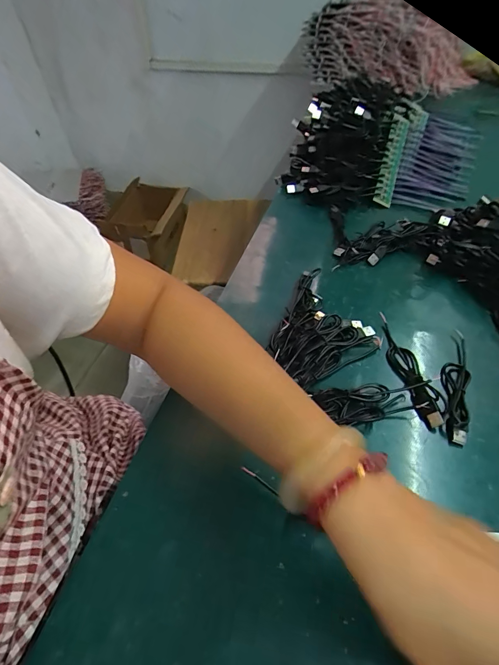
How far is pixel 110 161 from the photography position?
1.649 m

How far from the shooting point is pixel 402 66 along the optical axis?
781mm

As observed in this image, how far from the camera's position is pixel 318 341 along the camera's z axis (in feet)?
1.237

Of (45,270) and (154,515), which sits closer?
(45,270)

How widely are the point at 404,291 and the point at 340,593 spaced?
1.120ft

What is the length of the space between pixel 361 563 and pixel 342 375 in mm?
215

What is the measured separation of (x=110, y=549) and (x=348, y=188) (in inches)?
22.24

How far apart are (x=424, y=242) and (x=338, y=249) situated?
4.63 inches

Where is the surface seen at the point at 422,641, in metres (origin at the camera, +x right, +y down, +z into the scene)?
(0.076, 0.137, 0.156)

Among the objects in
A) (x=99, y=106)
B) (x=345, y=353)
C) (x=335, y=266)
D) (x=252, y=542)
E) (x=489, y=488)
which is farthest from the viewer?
(x=99, y=106)

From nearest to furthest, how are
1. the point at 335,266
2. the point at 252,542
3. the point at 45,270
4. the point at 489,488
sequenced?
the point at 45,270 < the point at 252,542 < the point at 489,488 < the point at 335,266

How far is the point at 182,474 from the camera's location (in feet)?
0.970

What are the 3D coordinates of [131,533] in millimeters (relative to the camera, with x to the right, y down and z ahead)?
(-92, 156, 275)

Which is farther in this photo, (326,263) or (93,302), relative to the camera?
(326,263)

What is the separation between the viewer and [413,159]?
0.588 metres

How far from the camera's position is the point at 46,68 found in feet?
4.723

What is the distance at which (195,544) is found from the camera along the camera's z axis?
0.269m

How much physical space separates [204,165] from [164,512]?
5.023 feet

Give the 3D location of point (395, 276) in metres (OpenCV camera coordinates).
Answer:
(0.193, -0.075, 0.467)

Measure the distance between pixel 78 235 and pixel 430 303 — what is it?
15.97 inches

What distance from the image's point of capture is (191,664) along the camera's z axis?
22.4cm

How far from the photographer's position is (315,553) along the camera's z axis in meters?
0.268
